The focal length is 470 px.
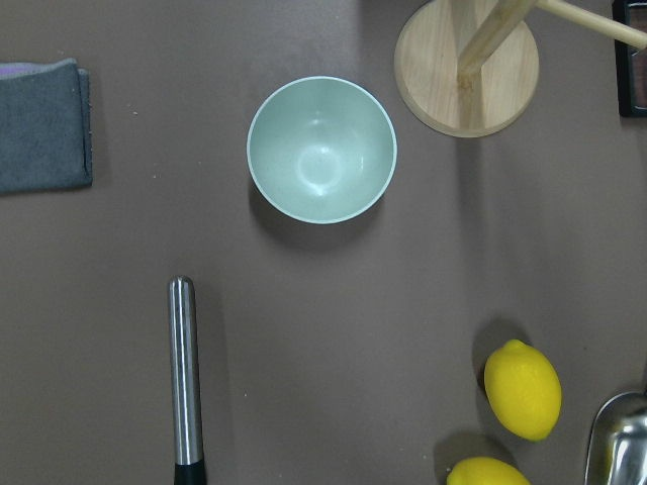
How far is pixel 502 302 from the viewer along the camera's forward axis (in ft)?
1.55

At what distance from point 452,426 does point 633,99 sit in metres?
0.38

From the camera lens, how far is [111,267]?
0.46 meters

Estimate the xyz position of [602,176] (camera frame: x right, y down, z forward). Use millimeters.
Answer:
(287, -67, 484)

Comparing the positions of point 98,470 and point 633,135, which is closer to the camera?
point 98,470

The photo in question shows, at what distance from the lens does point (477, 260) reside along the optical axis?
473 mm

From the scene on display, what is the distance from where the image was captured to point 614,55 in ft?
1.61

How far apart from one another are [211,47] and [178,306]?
262 mm

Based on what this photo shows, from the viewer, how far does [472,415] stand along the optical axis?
0.46 m

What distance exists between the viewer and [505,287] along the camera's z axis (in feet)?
1.55

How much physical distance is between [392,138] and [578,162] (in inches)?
8.36

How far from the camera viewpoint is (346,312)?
46.3cm

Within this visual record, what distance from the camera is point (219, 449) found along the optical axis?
451 millimetres

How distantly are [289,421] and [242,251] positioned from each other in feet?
0.57

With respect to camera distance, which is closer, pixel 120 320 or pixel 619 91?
pixel 120 320

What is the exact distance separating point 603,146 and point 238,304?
0.41 m

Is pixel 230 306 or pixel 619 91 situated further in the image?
pixel 619 91

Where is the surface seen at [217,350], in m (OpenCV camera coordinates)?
(-0.104, 0.107, 0.456)

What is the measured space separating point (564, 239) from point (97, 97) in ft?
1.62

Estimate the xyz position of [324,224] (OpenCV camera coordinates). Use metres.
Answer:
(-0.001, -0.016, 0.468)

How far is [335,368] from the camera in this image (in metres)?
0.46
